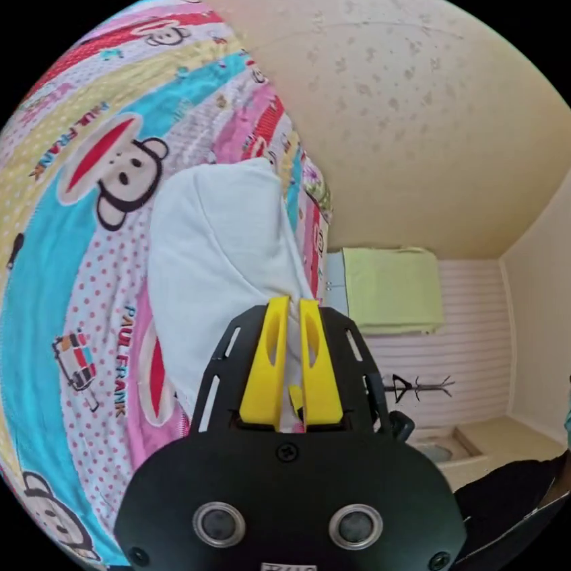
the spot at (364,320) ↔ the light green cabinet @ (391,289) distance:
50 cm.
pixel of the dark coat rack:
(417,386)
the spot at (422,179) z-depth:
114 cm.
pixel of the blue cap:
No blue cap visible.
